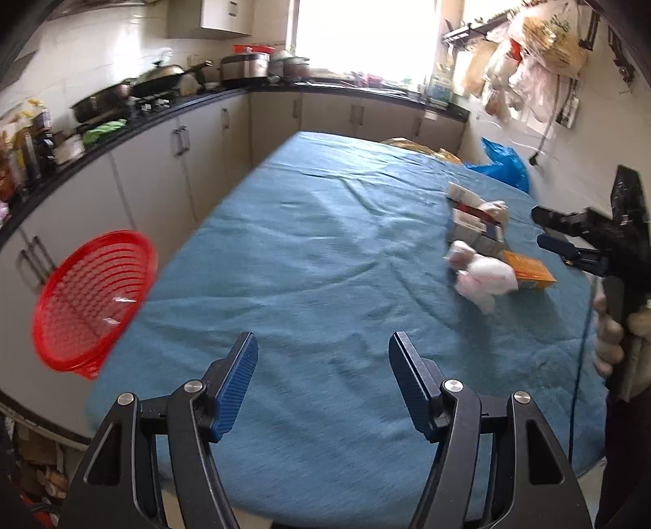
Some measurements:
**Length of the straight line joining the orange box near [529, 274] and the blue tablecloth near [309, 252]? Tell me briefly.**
Around 27.7 cm.

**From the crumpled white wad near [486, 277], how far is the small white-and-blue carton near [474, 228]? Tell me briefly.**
Somewhere around 9.9 cm.

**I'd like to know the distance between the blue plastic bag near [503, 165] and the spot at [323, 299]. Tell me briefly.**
roughly 97.0 cm

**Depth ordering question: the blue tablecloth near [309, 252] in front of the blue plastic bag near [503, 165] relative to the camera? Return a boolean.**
True

